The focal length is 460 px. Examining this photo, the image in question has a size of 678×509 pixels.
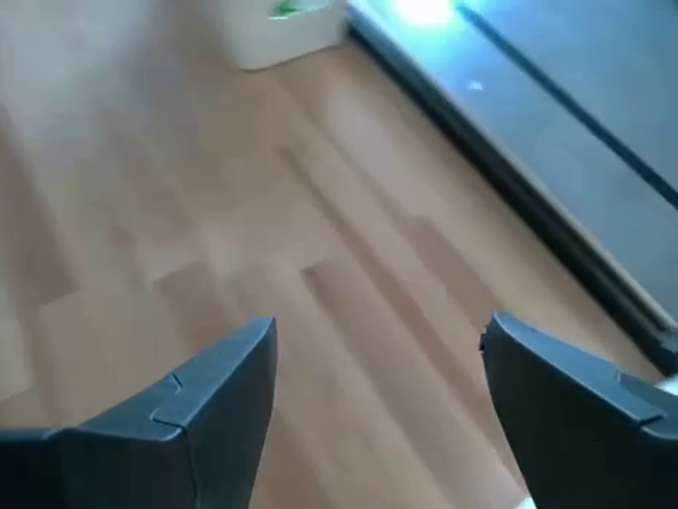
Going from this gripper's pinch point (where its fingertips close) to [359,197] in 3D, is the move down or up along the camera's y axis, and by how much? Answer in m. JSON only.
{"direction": "up", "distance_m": 0.065}

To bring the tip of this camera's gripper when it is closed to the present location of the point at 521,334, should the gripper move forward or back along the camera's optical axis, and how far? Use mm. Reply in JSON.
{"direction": "back", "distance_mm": 20}

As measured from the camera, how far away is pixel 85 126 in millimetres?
379

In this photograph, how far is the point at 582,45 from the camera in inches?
77.27

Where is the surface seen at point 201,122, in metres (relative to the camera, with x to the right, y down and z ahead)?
(-0.119, -0.114, 0.395)

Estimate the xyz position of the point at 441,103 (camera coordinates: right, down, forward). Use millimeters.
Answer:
(94, -137, 416)

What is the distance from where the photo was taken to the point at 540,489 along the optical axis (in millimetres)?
80

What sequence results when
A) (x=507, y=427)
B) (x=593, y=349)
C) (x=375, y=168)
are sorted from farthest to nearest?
(x=375, y=168) → (x=593, y=349) → (x=507, y=427)

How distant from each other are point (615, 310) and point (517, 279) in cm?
7.4

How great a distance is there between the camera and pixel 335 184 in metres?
0.377

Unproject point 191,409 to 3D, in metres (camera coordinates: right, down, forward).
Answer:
(-0.020, 0.021, 0.061)

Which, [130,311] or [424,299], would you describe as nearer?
[130,311]

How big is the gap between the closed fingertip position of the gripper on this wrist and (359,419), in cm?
19.9

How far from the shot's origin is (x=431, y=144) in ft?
1.346

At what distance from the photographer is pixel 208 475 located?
6.4 cm

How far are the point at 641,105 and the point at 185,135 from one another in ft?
6.626

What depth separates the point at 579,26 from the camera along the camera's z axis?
2.039 m

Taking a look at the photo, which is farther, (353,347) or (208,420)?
(353,347)

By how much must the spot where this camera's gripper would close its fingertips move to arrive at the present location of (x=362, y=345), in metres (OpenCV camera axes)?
(0.005, 0.043, 0.203)

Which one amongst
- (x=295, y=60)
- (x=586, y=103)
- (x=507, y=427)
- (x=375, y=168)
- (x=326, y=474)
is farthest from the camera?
(x=586, y=103)

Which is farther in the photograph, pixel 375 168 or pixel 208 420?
pixel 375 168

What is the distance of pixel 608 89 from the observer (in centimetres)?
183.4

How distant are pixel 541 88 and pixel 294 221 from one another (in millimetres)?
1788

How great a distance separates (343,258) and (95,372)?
182 mm

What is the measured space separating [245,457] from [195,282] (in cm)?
25.7

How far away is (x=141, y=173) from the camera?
0.362m

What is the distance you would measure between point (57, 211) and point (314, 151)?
0.666 feet
